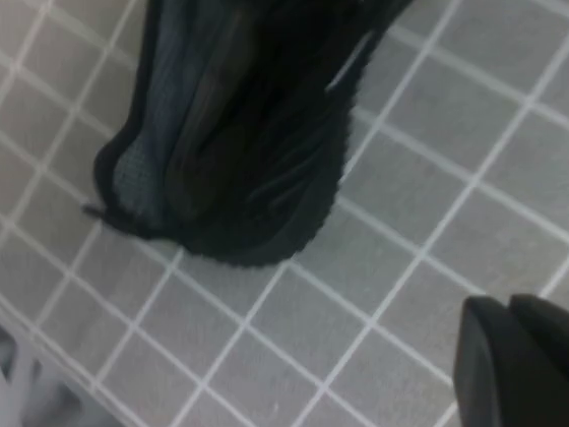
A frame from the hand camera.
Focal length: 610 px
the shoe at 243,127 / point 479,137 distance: 4.2 in
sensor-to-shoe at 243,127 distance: 11.5 in
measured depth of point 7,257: 13.4 in
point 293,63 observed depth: 11.3 in
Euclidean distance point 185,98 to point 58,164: 3.4 in
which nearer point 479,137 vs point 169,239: point 479,137
